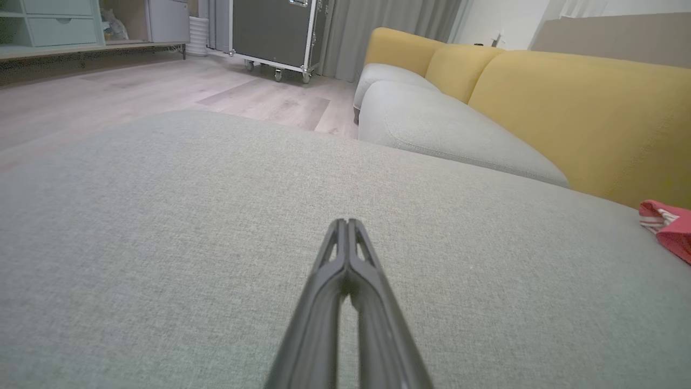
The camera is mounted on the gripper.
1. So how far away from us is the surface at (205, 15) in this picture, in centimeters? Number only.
287.4
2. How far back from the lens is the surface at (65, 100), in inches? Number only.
47.7
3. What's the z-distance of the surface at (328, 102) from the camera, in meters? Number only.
2.241
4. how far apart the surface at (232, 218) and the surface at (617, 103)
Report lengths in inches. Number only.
38.9
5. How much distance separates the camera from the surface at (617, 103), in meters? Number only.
0.672
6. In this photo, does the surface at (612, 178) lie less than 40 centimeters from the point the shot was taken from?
no
